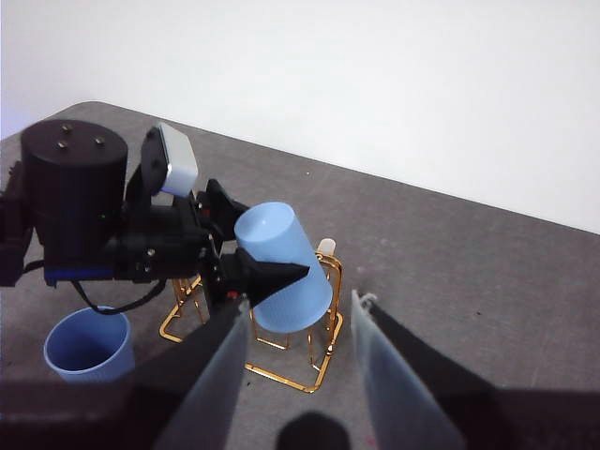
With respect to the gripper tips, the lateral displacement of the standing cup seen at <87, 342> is 0.25 m left.
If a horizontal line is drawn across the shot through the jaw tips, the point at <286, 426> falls below it.
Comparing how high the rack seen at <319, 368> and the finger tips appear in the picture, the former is lower.
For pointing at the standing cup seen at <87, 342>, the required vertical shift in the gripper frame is down.
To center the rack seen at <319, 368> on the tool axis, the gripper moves 0.02 m right and 0.30 m down.
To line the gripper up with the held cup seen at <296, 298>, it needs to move 0.01 m left.
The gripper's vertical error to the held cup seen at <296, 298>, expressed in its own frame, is 0.13 m down.
